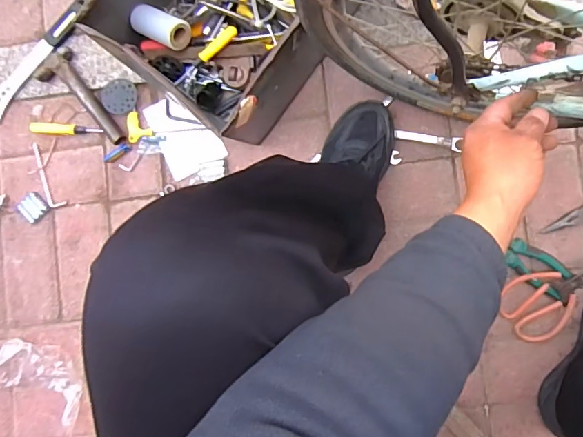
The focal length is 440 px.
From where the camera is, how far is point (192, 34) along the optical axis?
0.740 meters

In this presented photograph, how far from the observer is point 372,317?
29.6cm

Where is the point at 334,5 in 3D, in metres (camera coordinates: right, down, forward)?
(0.049, -0.242, 0.472)

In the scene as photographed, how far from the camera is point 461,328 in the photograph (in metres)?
0.305

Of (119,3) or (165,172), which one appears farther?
(165,172)

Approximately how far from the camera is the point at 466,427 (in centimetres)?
70.0

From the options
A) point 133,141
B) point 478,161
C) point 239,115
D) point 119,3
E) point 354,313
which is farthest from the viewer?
point 133,141

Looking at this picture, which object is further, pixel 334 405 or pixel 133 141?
pixel 133 141

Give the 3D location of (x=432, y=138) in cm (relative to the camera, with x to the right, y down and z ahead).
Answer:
(23.5, -13.3, 69.6)

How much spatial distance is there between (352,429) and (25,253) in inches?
30.77

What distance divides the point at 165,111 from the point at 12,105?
27.0cm

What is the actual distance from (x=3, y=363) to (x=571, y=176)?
3.266ft

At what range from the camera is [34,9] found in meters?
0.801

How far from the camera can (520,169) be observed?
1.176 ft

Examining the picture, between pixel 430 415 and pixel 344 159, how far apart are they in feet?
1.417

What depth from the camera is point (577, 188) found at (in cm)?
65.2

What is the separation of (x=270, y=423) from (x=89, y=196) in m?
0.686

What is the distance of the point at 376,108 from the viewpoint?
2.159 feet

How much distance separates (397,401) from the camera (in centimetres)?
27.2

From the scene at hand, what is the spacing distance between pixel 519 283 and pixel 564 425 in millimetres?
200

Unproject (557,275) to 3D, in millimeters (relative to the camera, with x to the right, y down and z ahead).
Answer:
(412, 87, 649)

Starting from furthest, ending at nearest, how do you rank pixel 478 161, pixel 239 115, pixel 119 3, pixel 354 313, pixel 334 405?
pixel 119 3
pixel 239 115
pixel 478 161
pixel 354 313
pixel 334 405
